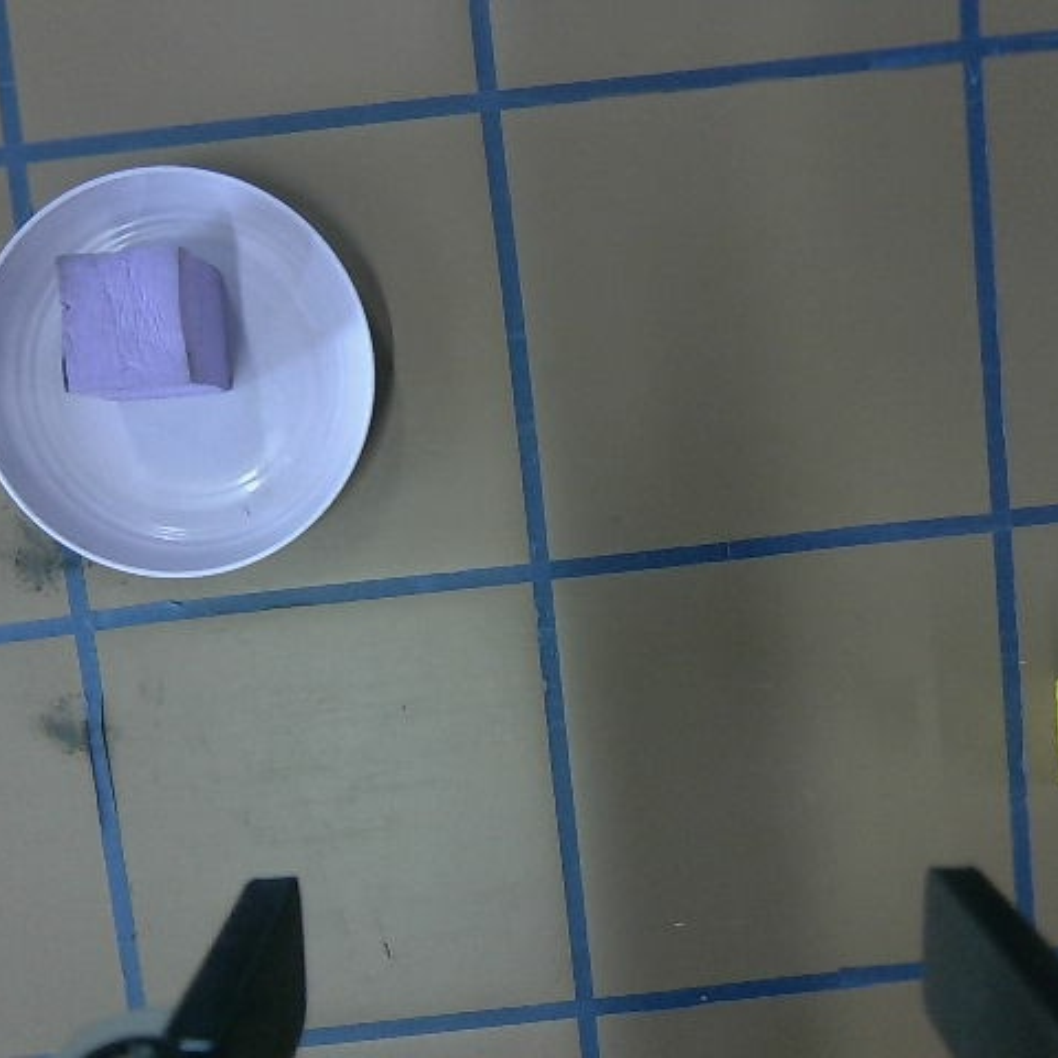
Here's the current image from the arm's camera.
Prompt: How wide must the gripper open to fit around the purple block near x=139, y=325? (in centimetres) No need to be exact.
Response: 8 centimetres

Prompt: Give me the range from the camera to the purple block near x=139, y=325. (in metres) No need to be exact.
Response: 0.45 metres

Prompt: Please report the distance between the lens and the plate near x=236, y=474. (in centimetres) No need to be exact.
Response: 52 centimetres

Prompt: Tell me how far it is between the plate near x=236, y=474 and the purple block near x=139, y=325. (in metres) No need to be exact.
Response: 0.09 metres

